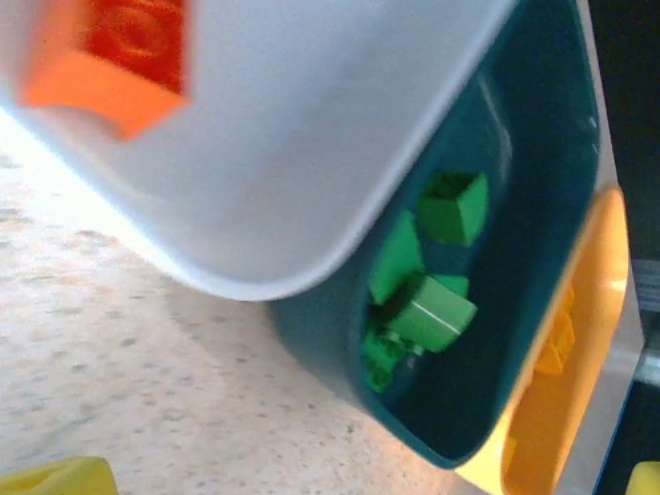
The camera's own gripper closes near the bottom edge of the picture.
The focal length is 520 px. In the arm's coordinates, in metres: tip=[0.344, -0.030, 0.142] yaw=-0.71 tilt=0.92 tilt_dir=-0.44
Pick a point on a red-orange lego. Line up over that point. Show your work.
Red-orange lego: at (121, 44)
Spot straight below the gripper: (67, 335)
Offset right in the image ≈ 0.012 m
Offset up in the image ≈ 0.087 m
Image right, in the arm's axes = (cos(yaw), sin(yaw)) = (cos(-0.71), sin(-0.71)) = (0.758, -0.652)
Image up, in the arm's axes = (-sin(yaw), cos(yaw)) = (0.652, 0.758)
Move = offset right × image right + offset up × image up = 0.012 × (0.758, -0.652) + 0.087 × (0.652, 0.758) = (0.066, 0.058) m
Target = tip + move = (0.344, -0.030) + (0.066, 0.058) = (0.410, 0.028) m
Length of the move = √(0.066² + 0.058²) = 0.088 m
Lined up before the move (within 0.02 m)? 0.088 ≥ 0.02, so no
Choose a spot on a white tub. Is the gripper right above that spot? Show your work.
White tub: at (321, 124)
Spot straight below the gripper: (67, 335)
Offset right in the image ≈ 0.104 m
Offset up in the image ≈ 0.071 m
Image right, in the arm's axes = (cos(yaw), sin(yaw)) = (cos(-0.71), sin(-0.71)) = (0.758, -0.652)
Image up, in the arm's axes = (-sin(yaw), cos(yaw)) = (0.652, 0.758)
Move = offset right × image right + offset up × image up = 0.104 × (0.758, -0.652) + 0.071 × (0.652, 0.758) = (0.125, -0.014) m
Target = tip + move = (0.344, -0.030) + (0.125, -0.014) = (0.469, -0.044) m
Length of the move = √(0.125² + (-0.014)²) = 0.126 m
Lined up (within 0.02 m)? 0.126 ≥ 0.02, so no
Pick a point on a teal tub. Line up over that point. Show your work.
Teal tub: at (520, 218)
Spot straight below the gripper: (67, 335)
Offset right in the image ≈ 0.290 m
Offset up in the image ≈ 0.016 m
Image right, in the arm's axes = (cos(yaw), sin(yaw)) = (cos(-0.71), sin(-0.71)) = (0.758, -0.652)
Image up, in the arm's axes = (-sin(yaw), cos(yaw)) = (0.652, 0.758)
Move = offset right × image right + offset up × image up = 0.290 × (0.758, -0.652) + 0.016 × (0.652, 0.758) = (0.230, -0.177) m
Target = tip + move = (0.344, -0.030) + (0.230, -0.177) = (0.574, -0.207) m
Length of the move = √(0.230² + (-0.177)²) = 0.290 m
Lined up before the move (within 0.02 m)? 0.290 ≥ 0.02, so no
